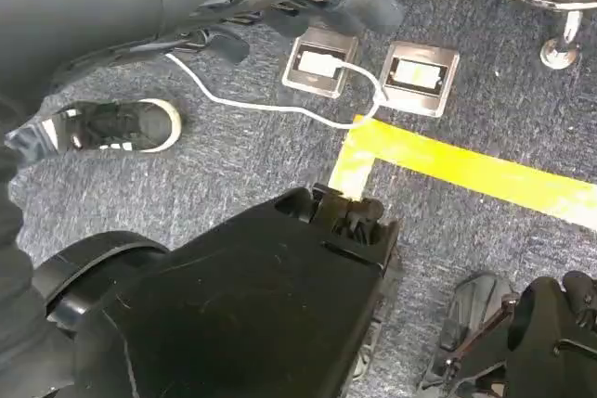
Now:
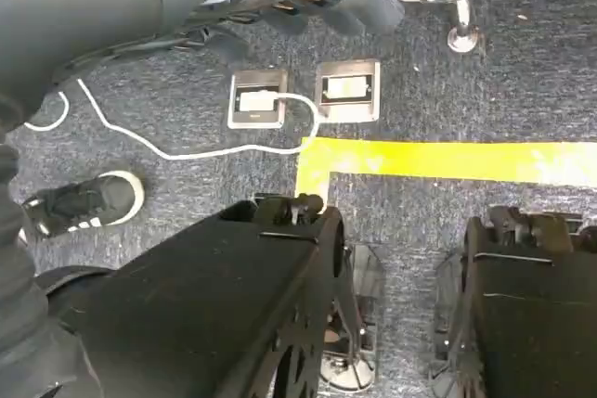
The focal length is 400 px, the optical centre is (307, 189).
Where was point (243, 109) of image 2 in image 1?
[302, 68]
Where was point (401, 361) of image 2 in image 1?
[395, 363]
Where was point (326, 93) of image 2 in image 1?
[393, 74]
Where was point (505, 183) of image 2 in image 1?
[555, 219]
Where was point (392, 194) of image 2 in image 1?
[433, 198]
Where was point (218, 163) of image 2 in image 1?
[263, 118]
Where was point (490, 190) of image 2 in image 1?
[537, 222]
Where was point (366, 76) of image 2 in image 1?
[440, 67]
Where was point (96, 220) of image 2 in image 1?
[128, 144]
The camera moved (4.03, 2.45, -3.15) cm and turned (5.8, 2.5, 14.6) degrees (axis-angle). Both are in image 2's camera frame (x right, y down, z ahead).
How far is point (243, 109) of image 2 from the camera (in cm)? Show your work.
Match in image 1: (302, 68)
Lens distortion: small
Without the rotation = (302, 68) rotated by (-5.8, -2.5, -14.6) degrees = (260, 118)
Disparity in x = 260 − 243 = 17 px
Pixels from centre = 260 − 307 = -47 px
Depth = (focal length × move right − pixels from centre × move ahead) / disparity = (400 × 4.03 − (-47) × (-3.15)) / 17 = (1612 − 148.05) / 17 = 1463.95 / 17 = 86.1 cm
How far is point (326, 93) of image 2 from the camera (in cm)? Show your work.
Match in image 1: (393, 74)
Lens distortion: small
Without the rotation = (393, 74) rotated by (-5.8, -2.5, -14.6) degrees = (348, 102)
Disparity in x = 348 − 326 = 22 px
Pixels from centre = 348 − 307 = 41 px
Depth = (focal length × move right − pixels from centre × move ahead) / disparity = (400 × 4.03 − 41 × (-3.15)) / 22 = (1612 − (-129.15)) / 22 = 1741.15 / 22 = 79.1 cm
